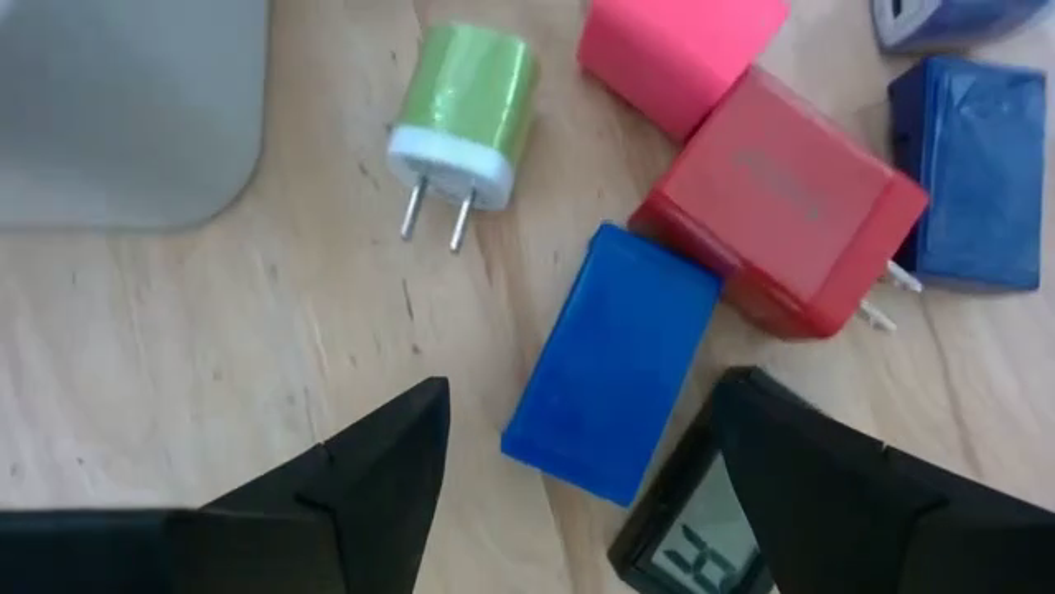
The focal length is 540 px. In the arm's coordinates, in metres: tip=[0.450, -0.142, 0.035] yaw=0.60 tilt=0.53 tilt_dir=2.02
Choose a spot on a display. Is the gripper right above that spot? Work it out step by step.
Display: at (693, 553)
Spot straight below the gripper: (567, 395)
Error right in the picture ≈ 0.031 m
Error up in the picture ≈ -0.038 m
Picture right, in the arm's axes = (cos(yaw), sin(yaw)) = (cos(0.60), sin(0.60)) = (0.825, 0.565)
Picture up, in the arm's axes = (-sin(yaw), cos(yaw)) = (-0.565, 0.825)
Move = error right * picture right + error up * picture up = 0.031 * (0.825, 0.565) + (-0.038) * (-0.565, 0.825) = (0.047, -0.014) m
Target = tip + move = (0.450, -0.142) + (0.047, -0.014) = (0.497, -0.156) m
Distance to move = sqrt(0.047^2 + (-0.014)^2) = 0.049 m
Lined up (within 0.02 m)? 0.049 >= 0.02, so no
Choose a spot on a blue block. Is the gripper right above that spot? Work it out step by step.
Blue block: at (609, 363)
Spot straight below the gripper: (567, 395)
Error right in the picture ≈ 0.010 m
Error up in the picture ≈ 0.008 m
Picture right, in the arm's axes = (cos(yaw), sin(yaw)) = (cos(0.60), sin(0.60)) = (0.825, 0.565)
Picture up, in the arm's axes = (-sin(yaw), cos(yaw)) = (-0.565, 0.825)
Move = error right * picture right + error up * picture up = 0.010 * (0.825, 0.565) + 0.008 * (-0.565, 0.825) = (0.004, 0.012) m
Target = tip + move = (0.450, -0.142) + (0.004, 0.012) = (0.454, -0.130) m
Distance to move = sqrt(0.004^2 + 0.012^2) = 0.013 m
Lined up (within 0.02 m)? 0.013 < 0.02, so yes
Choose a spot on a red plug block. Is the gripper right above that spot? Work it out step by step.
Red plug block: at (783, 197)
Spot straight below the gripper: (567, 395)
Error right in the picture ≈ 0.050 m
Error up in the picture ≈ 0.045 m
Picture right, in the arm's axes = (cos(yaw), sin(yaw)) = (cos(0.60), sin(0.60)) = (0.825, 0.565)
Picture up, in the arm's axes = (-sin(yaw), cos(yaw)) = (-0.565, 0.825)
Move = error right * picture right + error up * picture up = 0.050 * (0.825, 0.565) + 0.045 * (-0.565, 0.825) = (0.016, 0.065) m
Target = tip + move = (0.450, -0.142) + (0.016, 0.065) = (0.466, -0.077) m
Distance to move = sqrt(0.016^2 + 0.065^2) = 0.067 m
Lined up (within 0.02 m)? 0.067 >= 0.02, so no
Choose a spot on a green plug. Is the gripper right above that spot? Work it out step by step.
Green plug: at (467, 113)
Spot straight below the gripper: (567, 395)
Error right in the picture ≈ -0.025 m
Error up in the picture ≈ 0.063 m
Picture right, in the arm's axes = (cos(yaw), sin(yaw)) = (cos(0.60), sin(0.60)) = (0.825, 0.565)
Picture up, in the arm's axes = (-sin(yaw), cos(yaw)) = (-0.565, 0.825)
Move = error right * picture right + error up * picture up = -0.025 * (0.825, 0.565) + 0.063 * (-0.565, 0.825) = (-0.056, 0.038) m
Target = tip + move = (0.450, -0.142) + (-0.056, 0.038) = (0.394, -0.104) m
Distance to move = sqrt((-0.056)^2 + 0.038^2) = 0.068 m
Lined up (within 0.02 m)? 0.068 >= 0.02, so no
